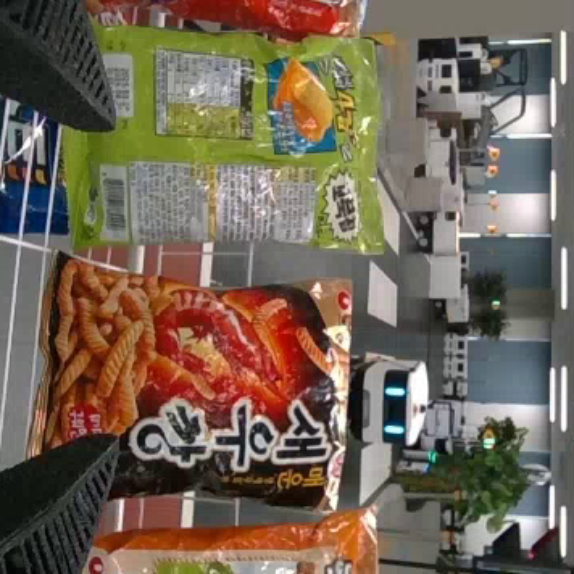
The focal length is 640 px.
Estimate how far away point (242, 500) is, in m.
0.421
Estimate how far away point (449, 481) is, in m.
7.064
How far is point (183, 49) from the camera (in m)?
0.421
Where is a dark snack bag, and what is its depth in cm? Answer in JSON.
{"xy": [220, 387], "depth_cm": 40.8}
